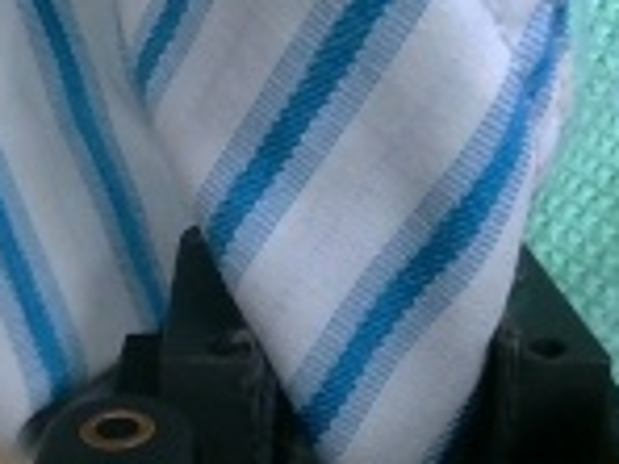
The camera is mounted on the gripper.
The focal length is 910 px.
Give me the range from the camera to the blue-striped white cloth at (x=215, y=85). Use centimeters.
7.7 centimeters.
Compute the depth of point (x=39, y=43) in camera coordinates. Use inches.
3.5 inches.
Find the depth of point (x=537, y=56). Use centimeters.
7.0 centimeters.
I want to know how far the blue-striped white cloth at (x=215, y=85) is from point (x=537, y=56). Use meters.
0.026 meters.
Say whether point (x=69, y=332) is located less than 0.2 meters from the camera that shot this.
Yes.
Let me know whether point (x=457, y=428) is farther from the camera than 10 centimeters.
No.
